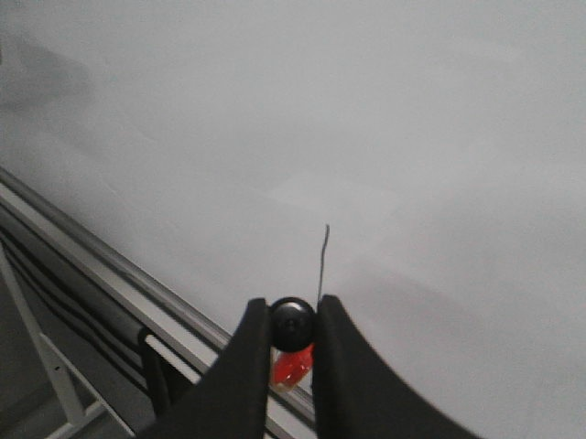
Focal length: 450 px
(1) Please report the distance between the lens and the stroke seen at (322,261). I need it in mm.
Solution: 251
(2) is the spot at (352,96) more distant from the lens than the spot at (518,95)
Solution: Yes.
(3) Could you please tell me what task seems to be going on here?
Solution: The robot seems to be drawing a line on a white surface.
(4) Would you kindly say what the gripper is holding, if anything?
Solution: A marker-like object with a round black end
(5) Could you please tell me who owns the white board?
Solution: Can't tell from the photo.
